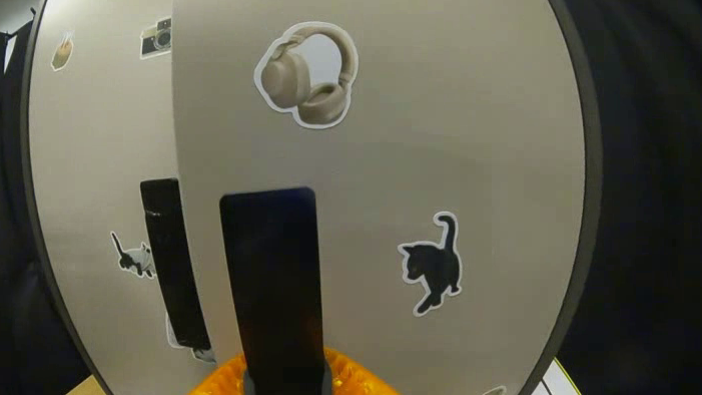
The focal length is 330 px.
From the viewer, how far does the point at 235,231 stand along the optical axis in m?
0.102

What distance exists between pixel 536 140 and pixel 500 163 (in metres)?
0.030

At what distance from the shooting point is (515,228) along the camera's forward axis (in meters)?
0.153

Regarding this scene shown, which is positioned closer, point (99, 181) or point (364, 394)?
point (364, 394)

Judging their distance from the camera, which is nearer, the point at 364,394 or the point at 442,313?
the point at 364,394

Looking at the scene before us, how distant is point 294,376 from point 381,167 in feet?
0.337

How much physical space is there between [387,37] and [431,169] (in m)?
0.067

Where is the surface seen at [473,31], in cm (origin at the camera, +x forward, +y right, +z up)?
(12.9, 6.4, 8.9)

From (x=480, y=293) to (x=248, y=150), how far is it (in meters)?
0.140

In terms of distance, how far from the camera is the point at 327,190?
129 mm

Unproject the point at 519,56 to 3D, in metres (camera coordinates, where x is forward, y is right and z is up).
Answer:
(0.136, 0.092, 0.081)

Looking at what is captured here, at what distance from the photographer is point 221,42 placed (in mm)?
108

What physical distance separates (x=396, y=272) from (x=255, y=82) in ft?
0.361

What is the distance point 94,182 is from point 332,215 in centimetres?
14.1

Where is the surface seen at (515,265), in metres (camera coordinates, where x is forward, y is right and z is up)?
(0.158, 0.093, -0.040)

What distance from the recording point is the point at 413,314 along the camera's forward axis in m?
0.149

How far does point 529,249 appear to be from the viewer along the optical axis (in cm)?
15.8

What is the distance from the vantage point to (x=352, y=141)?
0.418 ft

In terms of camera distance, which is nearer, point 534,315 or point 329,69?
point 329,69

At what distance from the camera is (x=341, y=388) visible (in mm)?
98

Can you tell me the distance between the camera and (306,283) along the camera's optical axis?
11.0cm
